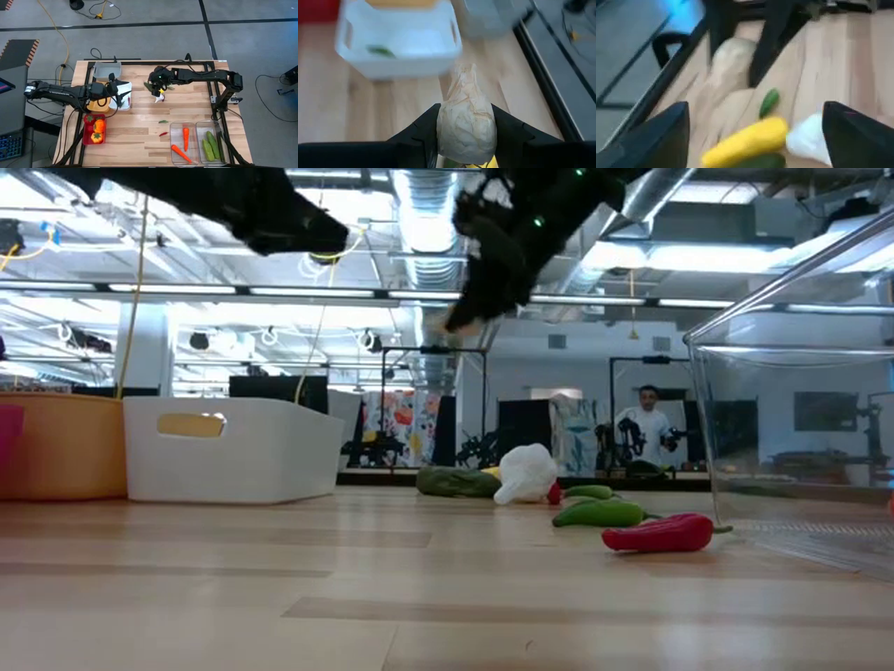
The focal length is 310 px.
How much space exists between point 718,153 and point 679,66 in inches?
10.98

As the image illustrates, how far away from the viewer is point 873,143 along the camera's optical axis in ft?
0.255

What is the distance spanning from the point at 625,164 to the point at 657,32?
301.0 centimetres

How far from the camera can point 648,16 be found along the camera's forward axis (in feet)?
10.743

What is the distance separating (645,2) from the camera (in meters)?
3.660

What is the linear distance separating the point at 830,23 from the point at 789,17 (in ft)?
1.438

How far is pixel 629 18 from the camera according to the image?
132.97 inches

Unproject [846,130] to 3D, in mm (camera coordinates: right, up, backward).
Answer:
(29, -13, -91)

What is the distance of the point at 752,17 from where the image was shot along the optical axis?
73.1cm

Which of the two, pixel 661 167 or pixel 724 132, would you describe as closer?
pixel 661 167

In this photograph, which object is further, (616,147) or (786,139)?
(786,139)

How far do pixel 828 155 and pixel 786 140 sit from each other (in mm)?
51

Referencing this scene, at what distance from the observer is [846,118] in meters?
0.092

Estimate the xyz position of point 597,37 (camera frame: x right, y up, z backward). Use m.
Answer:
(-1.570, 0.493, -3.150)

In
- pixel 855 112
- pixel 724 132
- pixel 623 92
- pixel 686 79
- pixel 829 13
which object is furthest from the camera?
pixel 623 92

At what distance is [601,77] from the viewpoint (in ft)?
8.067

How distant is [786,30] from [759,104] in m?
0.269

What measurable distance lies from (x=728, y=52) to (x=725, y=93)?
0.103ft

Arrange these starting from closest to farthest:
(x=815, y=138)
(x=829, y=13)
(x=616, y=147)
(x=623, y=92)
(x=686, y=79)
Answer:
(x=616, y=147), (x=815, y=138), (x=686, y=79), (x=829, y=13), (x=623, y=92)

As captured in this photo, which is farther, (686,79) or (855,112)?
(686,79)

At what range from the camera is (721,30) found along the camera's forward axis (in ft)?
0.816

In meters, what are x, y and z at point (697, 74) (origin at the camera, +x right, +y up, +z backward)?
(-0.092, 0.019, -0.597)

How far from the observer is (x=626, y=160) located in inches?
2.58
